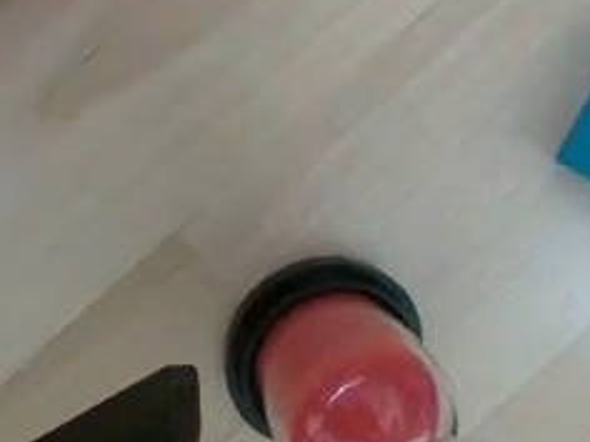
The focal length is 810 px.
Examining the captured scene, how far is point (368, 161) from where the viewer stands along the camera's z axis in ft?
0.584

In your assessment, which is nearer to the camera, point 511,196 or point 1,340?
point 1,340

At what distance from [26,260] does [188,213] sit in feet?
0.111

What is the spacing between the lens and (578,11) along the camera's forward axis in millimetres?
180

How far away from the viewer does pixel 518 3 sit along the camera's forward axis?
0.176 metres

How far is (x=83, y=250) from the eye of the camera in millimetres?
167

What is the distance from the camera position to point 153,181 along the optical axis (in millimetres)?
167

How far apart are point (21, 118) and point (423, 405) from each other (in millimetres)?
95

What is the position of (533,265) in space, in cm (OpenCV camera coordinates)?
(5.9, 1.1, 19.9)

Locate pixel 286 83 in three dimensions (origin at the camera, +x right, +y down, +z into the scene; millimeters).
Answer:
(-2, -28, 168)

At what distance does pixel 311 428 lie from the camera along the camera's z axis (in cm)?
15.2

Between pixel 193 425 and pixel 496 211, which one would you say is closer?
pixel 193 425

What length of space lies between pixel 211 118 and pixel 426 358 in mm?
66

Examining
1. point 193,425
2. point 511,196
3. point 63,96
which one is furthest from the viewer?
point 511,196

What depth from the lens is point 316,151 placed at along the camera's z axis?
6.85 inches

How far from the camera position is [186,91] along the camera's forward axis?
0.534 ft

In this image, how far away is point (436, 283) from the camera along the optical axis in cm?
19.3

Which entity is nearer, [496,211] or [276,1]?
[276,1]

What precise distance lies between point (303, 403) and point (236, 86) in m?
0.064

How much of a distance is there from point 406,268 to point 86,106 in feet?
0.263

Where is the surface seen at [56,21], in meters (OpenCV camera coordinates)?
(-0.044, -0.037, 0.152)

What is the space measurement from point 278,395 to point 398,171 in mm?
56

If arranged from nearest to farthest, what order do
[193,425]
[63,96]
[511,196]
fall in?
[193,425] < [63,96] < [511,196]
